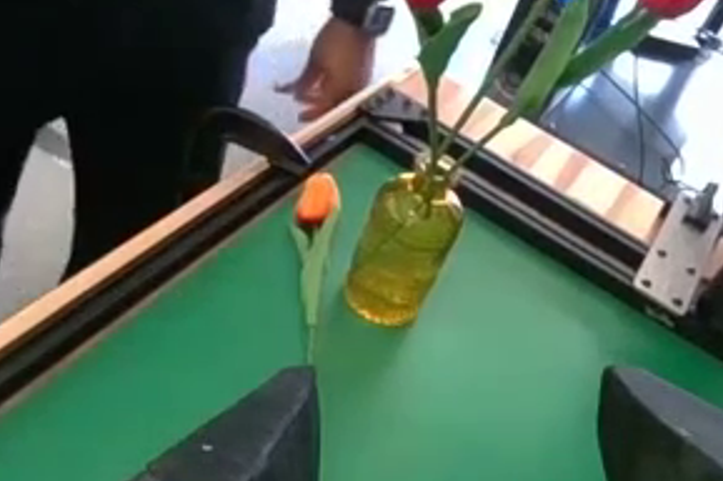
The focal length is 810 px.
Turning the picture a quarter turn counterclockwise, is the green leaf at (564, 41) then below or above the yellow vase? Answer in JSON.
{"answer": "above"}

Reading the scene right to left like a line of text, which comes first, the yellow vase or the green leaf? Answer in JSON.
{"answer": "the green leaf"}

